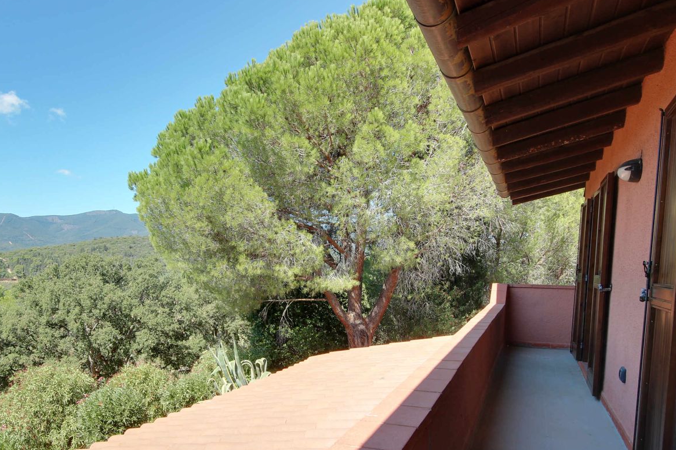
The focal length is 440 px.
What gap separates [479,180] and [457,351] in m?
6.98

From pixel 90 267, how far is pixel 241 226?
13904mm

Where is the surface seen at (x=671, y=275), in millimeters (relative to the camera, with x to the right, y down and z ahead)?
(1582, 274, 2410)

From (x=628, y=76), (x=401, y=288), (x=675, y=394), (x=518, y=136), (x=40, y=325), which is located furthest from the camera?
(x=40, y=325)

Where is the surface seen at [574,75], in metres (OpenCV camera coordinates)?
(1.43, -0.90, 3.16)

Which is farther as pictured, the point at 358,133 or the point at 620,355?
the point at 358,133

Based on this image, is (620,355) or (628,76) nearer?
(628,76)

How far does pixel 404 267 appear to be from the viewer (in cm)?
992

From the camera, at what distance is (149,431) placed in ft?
12.6

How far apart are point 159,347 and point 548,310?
1464 centimetres

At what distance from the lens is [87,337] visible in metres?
17.0

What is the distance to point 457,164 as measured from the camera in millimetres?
9456

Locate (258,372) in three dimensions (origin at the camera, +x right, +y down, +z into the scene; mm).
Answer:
(-2269, 4217, 11980)

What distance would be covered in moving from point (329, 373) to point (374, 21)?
7748 millimetres

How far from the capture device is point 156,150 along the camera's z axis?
11621 mm

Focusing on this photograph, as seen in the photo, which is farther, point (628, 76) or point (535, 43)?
point (628, 76)

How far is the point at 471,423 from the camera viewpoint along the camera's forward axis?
130 inches

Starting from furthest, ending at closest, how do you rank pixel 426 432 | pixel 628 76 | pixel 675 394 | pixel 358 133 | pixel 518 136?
1. pixel 358 133
2. pixel 518 136
3. pixel 628 76
4. pixel 675 394
5. pixel 426 432

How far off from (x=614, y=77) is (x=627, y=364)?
1.97 m

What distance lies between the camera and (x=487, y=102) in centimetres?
317

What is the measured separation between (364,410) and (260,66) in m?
9.33

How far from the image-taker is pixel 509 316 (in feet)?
24.2

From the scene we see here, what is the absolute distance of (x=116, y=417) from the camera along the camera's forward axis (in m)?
8.47
